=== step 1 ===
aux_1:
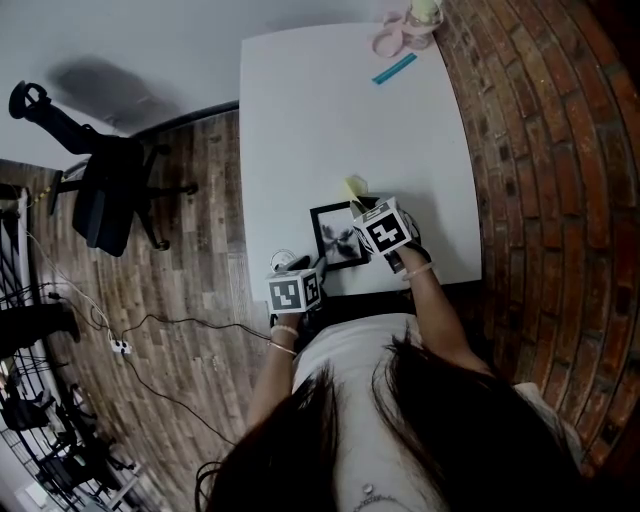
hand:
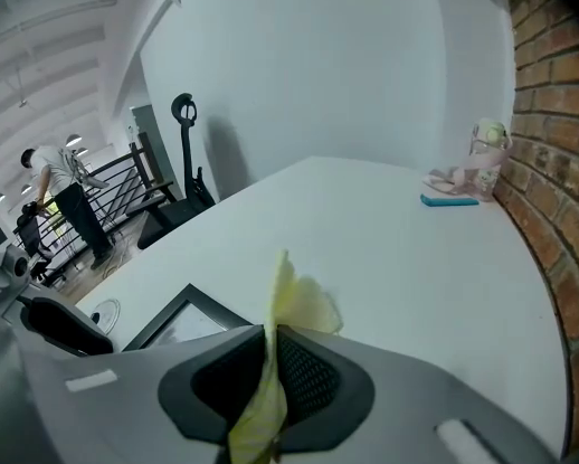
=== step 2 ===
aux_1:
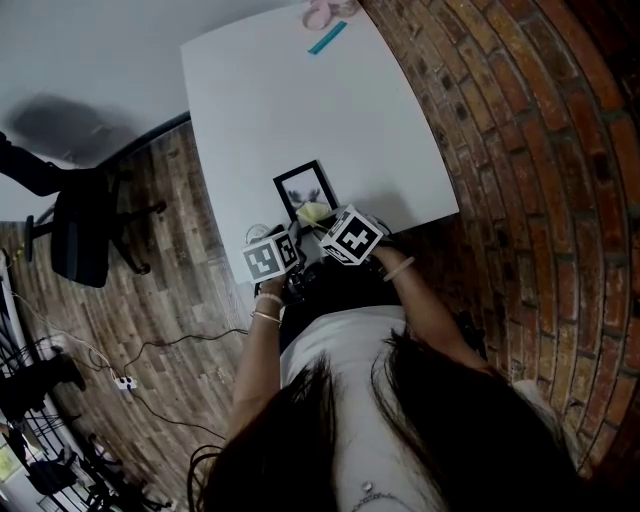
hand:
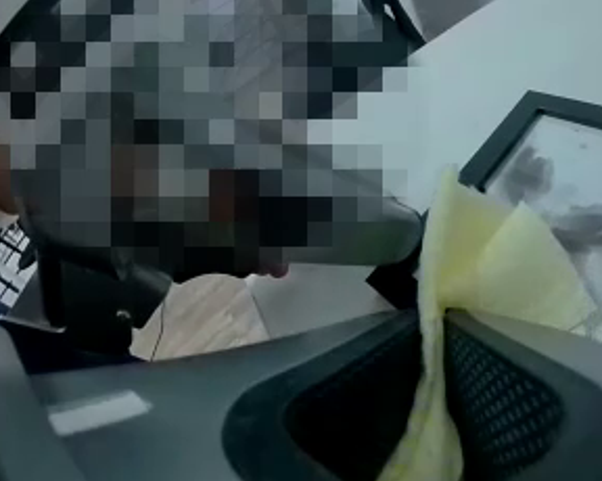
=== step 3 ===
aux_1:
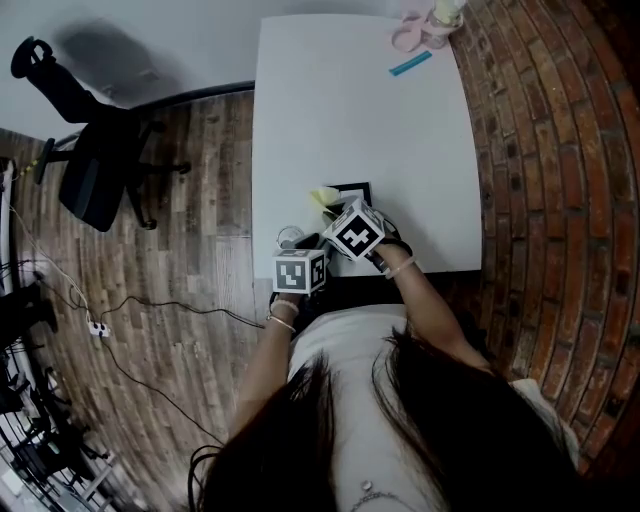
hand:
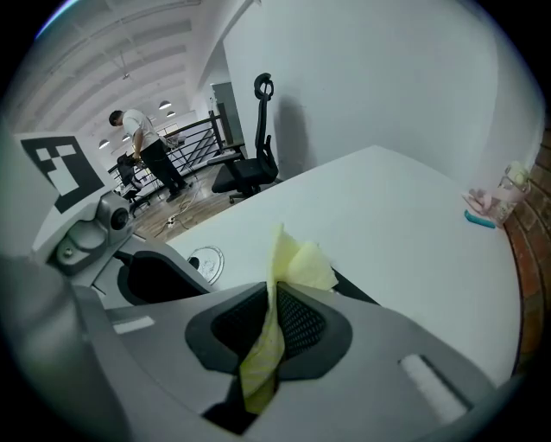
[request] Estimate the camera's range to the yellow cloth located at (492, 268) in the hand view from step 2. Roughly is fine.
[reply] 105 millimeters
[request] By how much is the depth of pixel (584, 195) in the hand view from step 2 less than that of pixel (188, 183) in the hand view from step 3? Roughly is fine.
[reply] 2088 millimeters
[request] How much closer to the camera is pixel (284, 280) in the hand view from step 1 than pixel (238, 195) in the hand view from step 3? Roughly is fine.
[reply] 1310 millimeters
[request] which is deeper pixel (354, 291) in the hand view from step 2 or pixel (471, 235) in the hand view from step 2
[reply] pixel (354, 291) in the hand view from step 2
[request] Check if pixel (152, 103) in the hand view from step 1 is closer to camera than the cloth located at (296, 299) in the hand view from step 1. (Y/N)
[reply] N
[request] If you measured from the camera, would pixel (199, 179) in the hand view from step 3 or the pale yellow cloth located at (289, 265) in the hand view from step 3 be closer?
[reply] the pale yellow cloth located at (289, 265) in the hand view from step 3
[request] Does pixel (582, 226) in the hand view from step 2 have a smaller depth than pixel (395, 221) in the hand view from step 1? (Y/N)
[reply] Y
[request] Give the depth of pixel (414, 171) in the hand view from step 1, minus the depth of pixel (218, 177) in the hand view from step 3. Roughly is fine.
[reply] -628 millimeters
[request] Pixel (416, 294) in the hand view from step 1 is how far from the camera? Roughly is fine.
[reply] 138 millimeters
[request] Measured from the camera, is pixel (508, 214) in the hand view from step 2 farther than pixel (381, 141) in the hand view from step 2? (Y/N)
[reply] N
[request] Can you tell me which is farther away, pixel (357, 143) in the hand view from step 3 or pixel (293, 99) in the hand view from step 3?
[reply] pixel (293, 99) in the hand view from step 3
